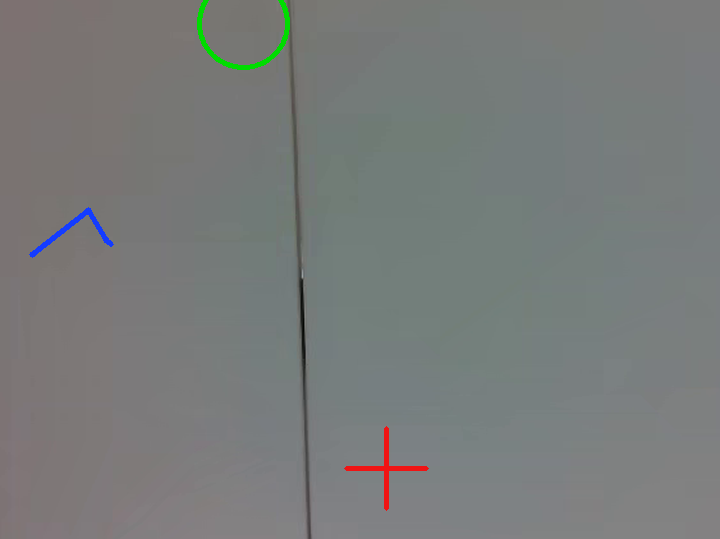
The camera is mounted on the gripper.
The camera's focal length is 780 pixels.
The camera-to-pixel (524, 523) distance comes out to 41.0 cm.
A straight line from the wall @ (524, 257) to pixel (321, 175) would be 11.4 cm long.
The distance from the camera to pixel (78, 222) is 41.5 cm.
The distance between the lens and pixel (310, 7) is 40.2 cm.
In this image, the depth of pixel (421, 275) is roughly 41.1 cm.
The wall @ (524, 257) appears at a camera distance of 40.6 cm.
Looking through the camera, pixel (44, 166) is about 41.5 cm away.
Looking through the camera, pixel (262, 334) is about 41.3 cm away.
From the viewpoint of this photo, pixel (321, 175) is 41.0 cm away.
